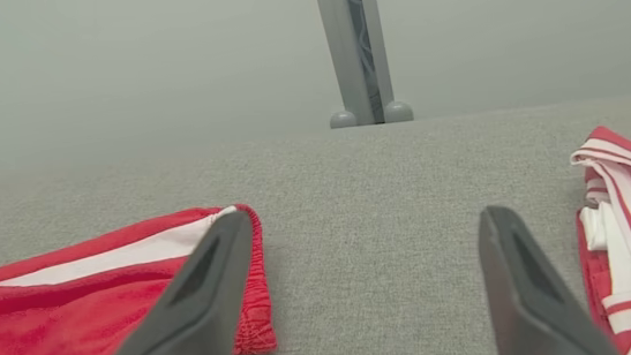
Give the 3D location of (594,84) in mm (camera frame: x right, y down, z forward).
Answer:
(347, -114, 682)

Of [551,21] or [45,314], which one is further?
[551,21]

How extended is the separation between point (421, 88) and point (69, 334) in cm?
54.6

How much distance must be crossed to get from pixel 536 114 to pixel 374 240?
0.185 m

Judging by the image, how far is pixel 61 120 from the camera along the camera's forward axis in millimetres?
856

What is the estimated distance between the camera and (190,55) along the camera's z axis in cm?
75.4

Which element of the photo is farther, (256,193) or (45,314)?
(256,193)

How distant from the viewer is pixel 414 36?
694 millimetres

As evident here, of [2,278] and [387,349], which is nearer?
[387,349]

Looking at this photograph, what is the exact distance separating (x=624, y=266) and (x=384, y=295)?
115mm

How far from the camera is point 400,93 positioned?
2.456 ft

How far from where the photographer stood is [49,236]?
0.437m

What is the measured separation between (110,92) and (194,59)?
0.470 ft

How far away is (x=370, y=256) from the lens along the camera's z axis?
1.068 feet

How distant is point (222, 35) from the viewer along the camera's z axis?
28.62 inches

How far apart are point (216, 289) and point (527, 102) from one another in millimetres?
696

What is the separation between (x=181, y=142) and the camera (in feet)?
2.756

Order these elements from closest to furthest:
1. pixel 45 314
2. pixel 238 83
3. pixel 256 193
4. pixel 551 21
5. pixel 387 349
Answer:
pixel 387 349 < pixel 45 314 < pixel 256 193 < pixel 551 21 < pixel 238 83

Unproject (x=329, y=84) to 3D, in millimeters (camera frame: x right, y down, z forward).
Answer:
(19, -121, 743)

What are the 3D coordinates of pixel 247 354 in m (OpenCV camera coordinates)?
(-0.031, 0.083, 0.281)

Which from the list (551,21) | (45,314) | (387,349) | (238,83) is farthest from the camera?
(238,83)

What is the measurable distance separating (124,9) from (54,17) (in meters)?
0.100

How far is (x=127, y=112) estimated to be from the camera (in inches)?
32.53
